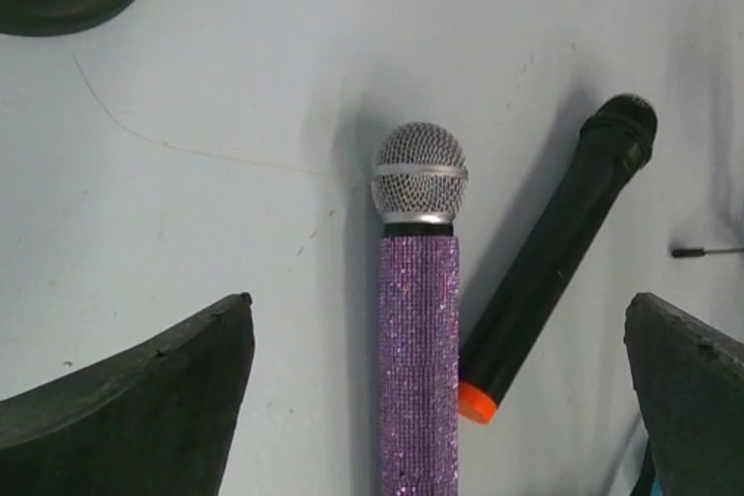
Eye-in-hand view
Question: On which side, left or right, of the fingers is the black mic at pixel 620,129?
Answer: Right

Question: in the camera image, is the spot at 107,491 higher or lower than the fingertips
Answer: Lower

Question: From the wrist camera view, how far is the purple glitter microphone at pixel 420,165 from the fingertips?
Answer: 163 millimetres

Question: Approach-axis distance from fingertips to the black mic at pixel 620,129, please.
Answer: 229 millimetres

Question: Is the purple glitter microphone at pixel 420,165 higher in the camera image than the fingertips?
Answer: Yes

